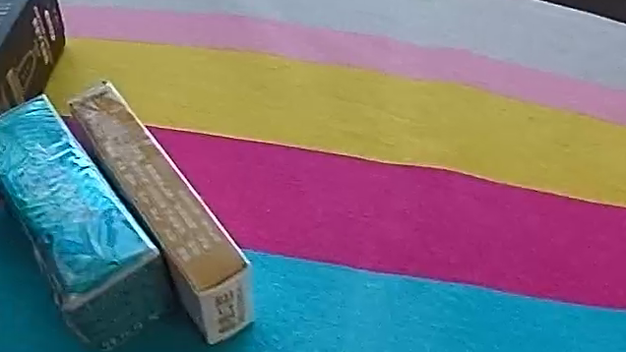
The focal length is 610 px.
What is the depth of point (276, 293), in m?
0.17
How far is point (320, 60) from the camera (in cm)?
22.6
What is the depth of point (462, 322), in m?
0.16
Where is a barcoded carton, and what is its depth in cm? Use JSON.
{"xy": [208, 265], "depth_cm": 14.2}
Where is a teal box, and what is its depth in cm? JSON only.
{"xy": [103, 270], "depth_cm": 14.1}
